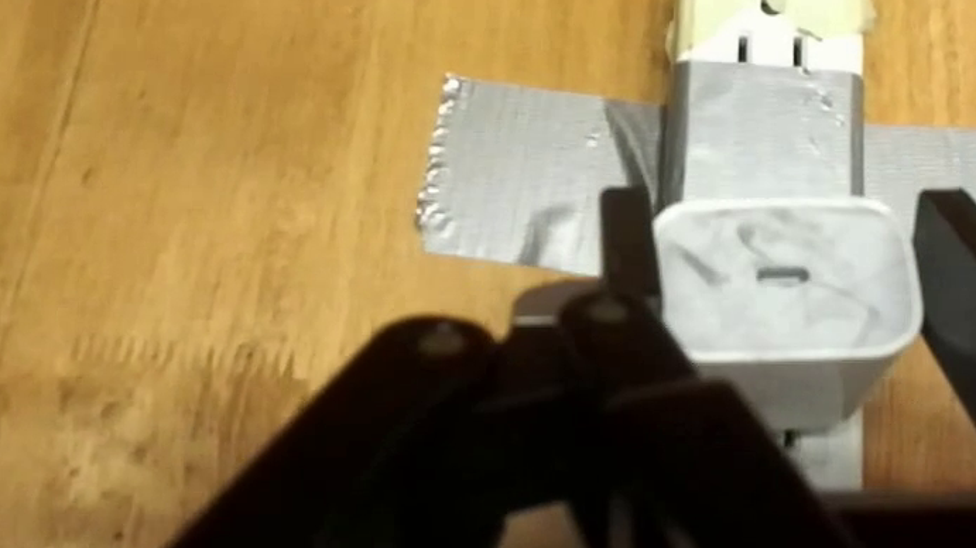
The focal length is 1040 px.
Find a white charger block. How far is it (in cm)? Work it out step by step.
Pixel: (786, 270)
Edge pixels: (786, 199), (792, 430)
Span in the image = √((792 − 786)² + (430 − 199)²) = 231 px
Physical span ≈ 3.9 cm
Depth = focal length × physical span / span in the image = 1040 × 3.9 / 231 = 17.6 cm
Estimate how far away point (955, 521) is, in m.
0.096
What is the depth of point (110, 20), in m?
0.275
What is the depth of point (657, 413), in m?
0.099
